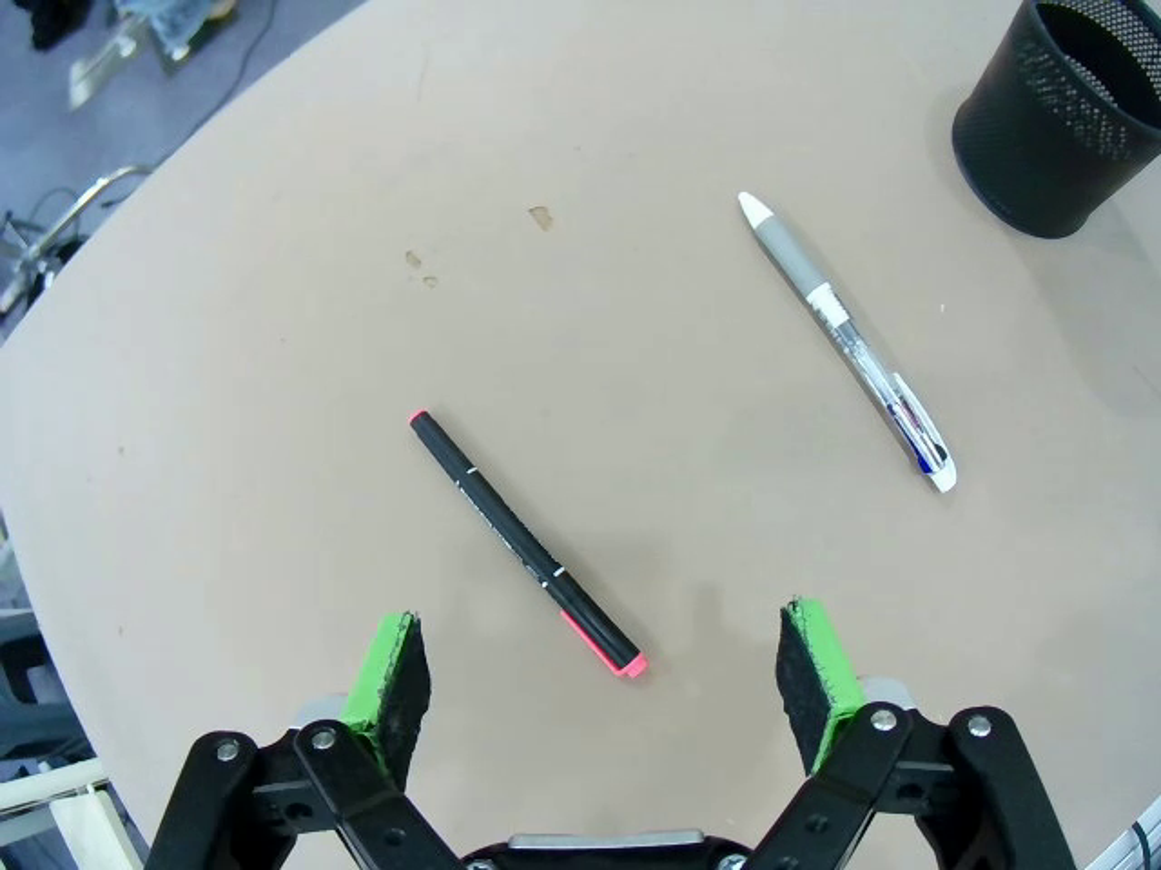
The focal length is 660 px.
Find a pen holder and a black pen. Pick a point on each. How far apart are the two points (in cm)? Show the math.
Pen holder: pixel (1063, 107), depth ≈ 15.9 cm
Black pen: pixel (521, 542), depth ≈ 24.2 cm
Gap in the image plane ≈ 24.2 cm
Depth gap = 24.2 - 15.9 = 8.3 cm
Total distance = √(gap in the image plane² + depth gap²) = √(24.2² + 8.3²) = 25.6 cm
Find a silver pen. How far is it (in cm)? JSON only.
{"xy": [848, 338], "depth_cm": 23.5}
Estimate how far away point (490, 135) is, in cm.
27.5
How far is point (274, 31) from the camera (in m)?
1.406
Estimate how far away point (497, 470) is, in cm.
25.6
